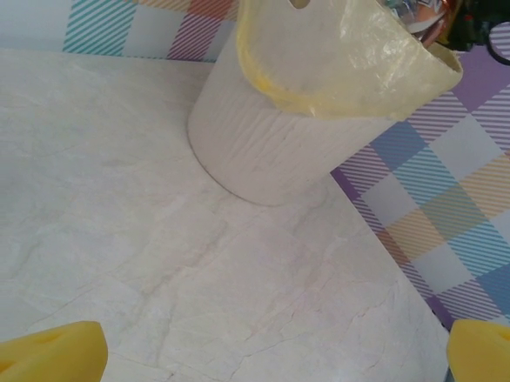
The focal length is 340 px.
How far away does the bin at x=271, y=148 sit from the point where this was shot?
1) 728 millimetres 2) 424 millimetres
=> 2) 424 millimetres
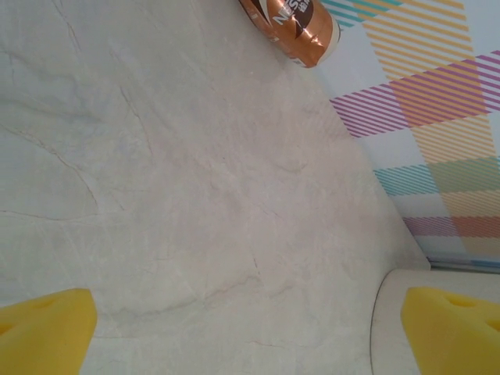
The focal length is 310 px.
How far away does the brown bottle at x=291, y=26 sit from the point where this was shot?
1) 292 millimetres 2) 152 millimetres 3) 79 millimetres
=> 1) 292 millimetres
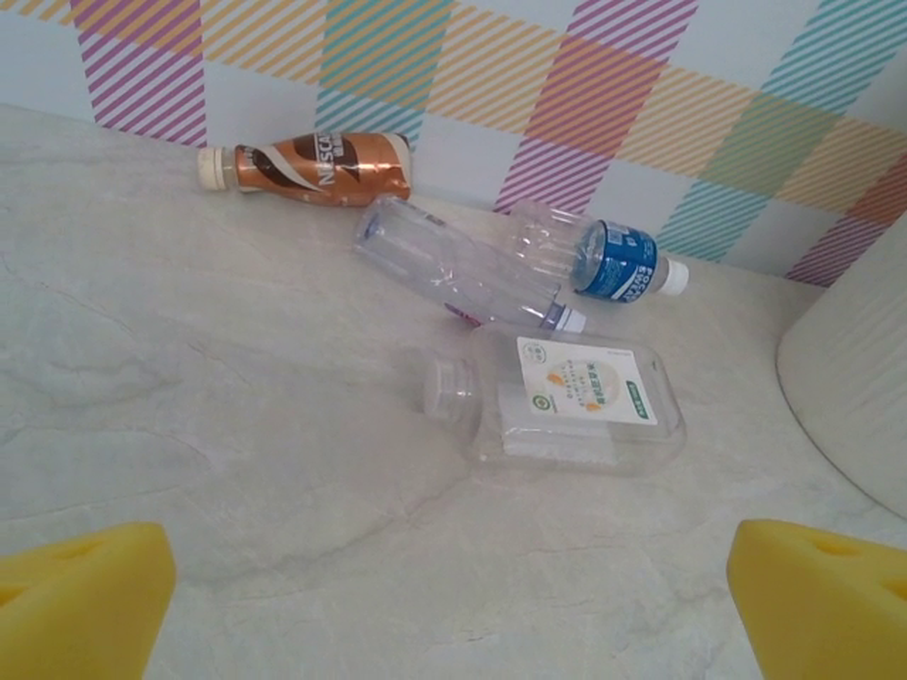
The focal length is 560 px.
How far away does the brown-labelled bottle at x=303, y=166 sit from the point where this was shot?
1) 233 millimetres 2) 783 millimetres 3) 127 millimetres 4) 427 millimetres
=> 4) 427 millimetres
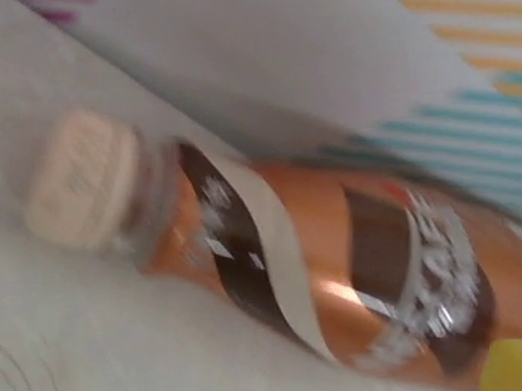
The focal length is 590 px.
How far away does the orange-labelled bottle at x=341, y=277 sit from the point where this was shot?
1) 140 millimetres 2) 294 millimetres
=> 1) 140 millimetres
